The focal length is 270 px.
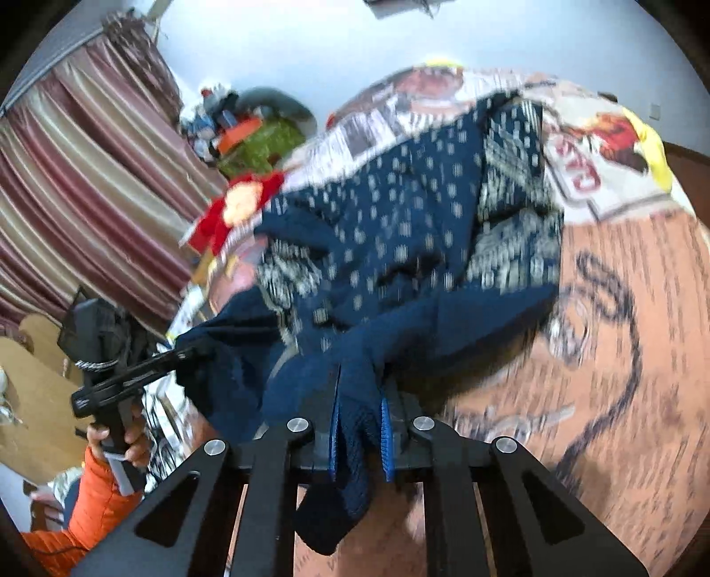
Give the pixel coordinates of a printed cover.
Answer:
(621, 284)

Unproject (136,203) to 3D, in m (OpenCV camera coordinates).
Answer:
(-1.392, -0.603, 1.213)

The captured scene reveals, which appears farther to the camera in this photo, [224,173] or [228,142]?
[224,173]

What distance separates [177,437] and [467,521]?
31.81 inches

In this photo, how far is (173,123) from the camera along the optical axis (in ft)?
4.395

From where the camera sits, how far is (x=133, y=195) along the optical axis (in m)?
1.190

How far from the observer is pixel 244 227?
0.516 meters

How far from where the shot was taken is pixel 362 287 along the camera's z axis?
0.264m

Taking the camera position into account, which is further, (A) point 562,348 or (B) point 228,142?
(B) point 228,142

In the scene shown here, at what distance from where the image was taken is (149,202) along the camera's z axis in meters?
1.290

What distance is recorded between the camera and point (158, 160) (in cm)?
127.7

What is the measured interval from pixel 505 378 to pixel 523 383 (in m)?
0.013

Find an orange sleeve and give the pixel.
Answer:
(97, 501)

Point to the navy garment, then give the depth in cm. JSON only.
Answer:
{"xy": [399, 213], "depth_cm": 27.8}

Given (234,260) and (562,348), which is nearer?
(562,348)

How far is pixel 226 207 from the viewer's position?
25.80 inches

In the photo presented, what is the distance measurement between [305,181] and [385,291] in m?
0.449

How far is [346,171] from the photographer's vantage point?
46.8cm

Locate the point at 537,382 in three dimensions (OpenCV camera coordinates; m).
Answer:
(0.115, 0.053, 0.141)

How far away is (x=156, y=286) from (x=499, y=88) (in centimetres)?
189.7
